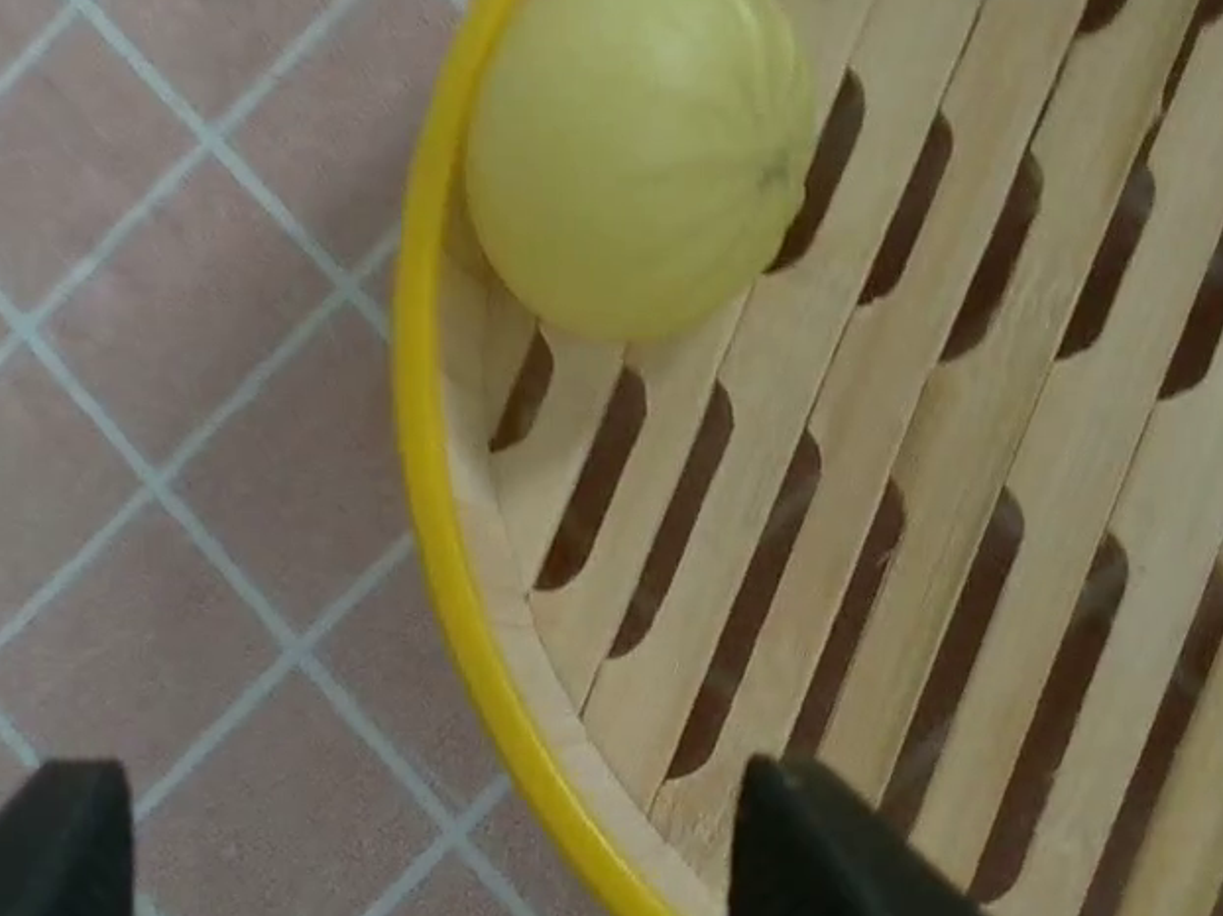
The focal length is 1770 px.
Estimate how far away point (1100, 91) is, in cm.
25.6
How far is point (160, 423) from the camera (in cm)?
31.1
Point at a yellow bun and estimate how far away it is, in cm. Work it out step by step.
Location: (638, 136)
Opposite edges: (475, 102), (805, 179)
Span in the image = √((805 − 475)² + (179 − 102)²) = 339 px
Physical span ≈ 4.8 cm
Depth = focal length × physical span ÷ span in the image = 1770 × 4.8 ÷ 339 = 25.1 cm
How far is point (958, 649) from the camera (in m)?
0.25
